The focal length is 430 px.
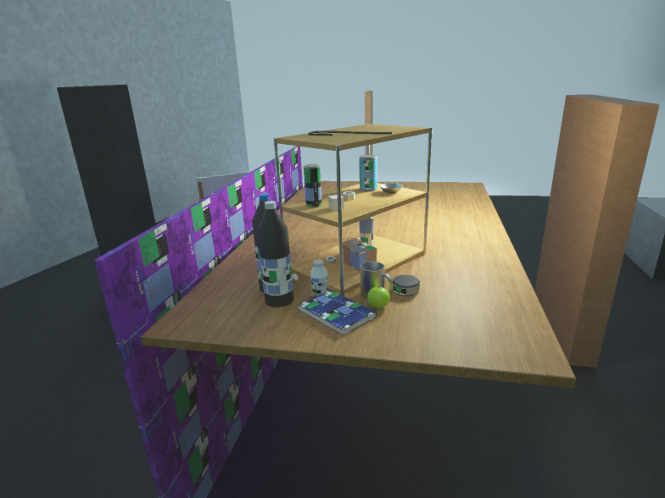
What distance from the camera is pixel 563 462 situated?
5.841 feet

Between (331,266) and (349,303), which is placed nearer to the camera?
(349,303)

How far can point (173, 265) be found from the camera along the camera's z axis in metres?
1.390

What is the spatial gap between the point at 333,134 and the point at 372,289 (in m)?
0.518

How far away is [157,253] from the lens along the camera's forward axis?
130.2 centimetres

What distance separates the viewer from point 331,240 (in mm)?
1771

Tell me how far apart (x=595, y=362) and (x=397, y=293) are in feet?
5.380

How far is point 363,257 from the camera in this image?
143.9 centimetres

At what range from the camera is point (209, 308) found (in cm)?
128.3

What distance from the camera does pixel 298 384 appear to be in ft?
7.492

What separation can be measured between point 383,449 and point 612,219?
4.915ft

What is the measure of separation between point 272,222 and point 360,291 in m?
0.363

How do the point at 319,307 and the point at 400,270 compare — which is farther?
the point at 400,270

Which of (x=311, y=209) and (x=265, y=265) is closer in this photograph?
(x=265, y=265)

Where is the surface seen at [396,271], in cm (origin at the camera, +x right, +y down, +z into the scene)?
(22.0, 7.7, 147.6)

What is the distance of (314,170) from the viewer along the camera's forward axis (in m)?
1.346

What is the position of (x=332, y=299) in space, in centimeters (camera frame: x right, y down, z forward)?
(-0.1, 15.0, 127.3)
